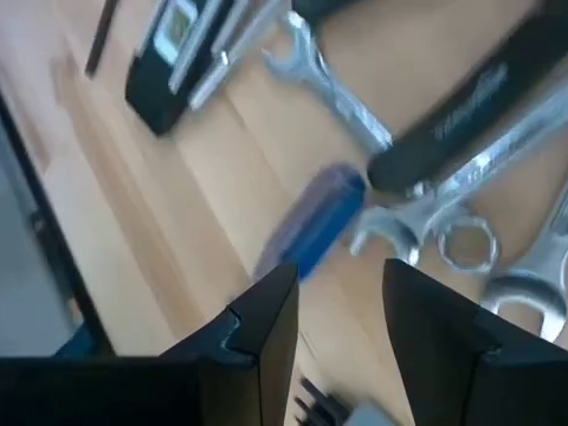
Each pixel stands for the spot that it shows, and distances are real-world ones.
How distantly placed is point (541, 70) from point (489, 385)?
0.107m

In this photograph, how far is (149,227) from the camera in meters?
0.249

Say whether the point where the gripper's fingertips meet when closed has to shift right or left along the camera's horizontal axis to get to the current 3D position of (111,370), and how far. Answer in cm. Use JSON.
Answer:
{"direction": "left", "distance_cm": 3.6}

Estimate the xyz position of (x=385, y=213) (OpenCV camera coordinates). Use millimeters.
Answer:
(40, 0, 149)

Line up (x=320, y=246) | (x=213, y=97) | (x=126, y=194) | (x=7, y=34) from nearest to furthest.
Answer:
1. (x=320, y=246)
2. (x=213, y=97)
3. (x=126, y=194)
4. (x=7, y=34)

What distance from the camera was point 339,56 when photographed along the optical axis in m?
0.167

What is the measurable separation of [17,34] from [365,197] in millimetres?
325

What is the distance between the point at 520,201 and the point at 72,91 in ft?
0.958

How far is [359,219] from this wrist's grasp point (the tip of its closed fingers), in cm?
5.1

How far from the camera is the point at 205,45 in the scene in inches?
7.87

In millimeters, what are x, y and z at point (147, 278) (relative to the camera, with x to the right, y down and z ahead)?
(-86, 42, 255)

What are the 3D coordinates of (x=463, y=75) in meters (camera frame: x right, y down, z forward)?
(0.067, -0.052, 0.139)

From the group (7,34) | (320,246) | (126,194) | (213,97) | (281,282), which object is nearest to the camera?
(281,282)

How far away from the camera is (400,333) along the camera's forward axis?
8.9cm

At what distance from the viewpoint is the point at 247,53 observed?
195 mm

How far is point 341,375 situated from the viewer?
0.588ft

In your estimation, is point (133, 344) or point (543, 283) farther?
point (133, 344)

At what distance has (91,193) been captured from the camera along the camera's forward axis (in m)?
0.282

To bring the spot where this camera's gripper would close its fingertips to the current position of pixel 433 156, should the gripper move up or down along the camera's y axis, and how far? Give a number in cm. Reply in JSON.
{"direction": "up", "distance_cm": 3.8}

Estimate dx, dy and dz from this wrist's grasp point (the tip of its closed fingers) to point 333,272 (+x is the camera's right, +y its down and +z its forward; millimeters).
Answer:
(3, 10, 69)

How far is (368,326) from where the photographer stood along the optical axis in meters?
0.169

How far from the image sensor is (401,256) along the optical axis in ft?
0.490

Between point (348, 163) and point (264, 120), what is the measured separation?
0.051 m

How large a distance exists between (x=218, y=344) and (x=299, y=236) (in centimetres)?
10.2

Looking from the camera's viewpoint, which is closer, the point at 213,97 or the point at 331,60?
the point at 331,60

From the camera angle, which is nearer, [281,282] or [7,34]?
[281,282]

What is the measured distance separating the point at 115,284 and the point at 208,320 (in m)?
0.088
